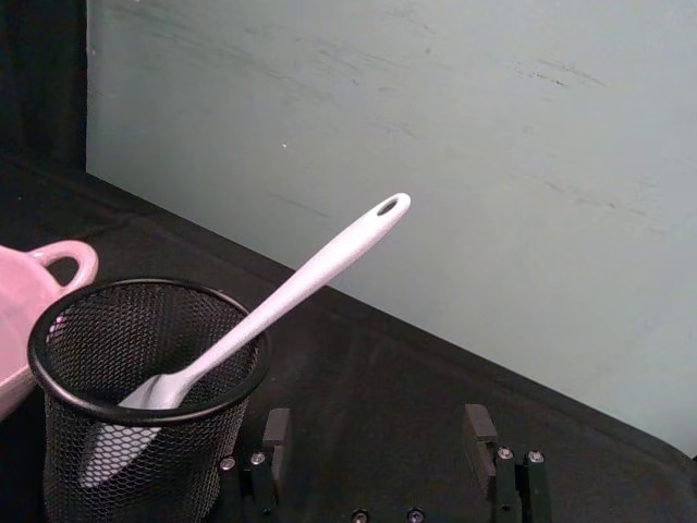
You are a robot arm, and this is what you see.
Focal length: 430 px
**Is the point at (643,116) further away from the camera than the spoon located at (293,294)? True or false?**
True.

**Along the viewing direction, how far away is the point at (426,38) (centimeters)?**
Depth: 60.5 centimeters.

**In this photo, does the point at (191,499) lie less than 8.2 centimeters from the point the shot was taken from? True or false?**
False.

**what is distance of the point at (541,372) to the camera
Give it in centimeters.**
Roughly 73.8 centimeters.

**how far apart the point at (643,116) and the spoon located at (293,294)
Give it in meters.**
Straight line: 0.591 meters.

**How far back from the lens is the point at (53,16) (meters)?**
I'd estimate 0.701 meters.

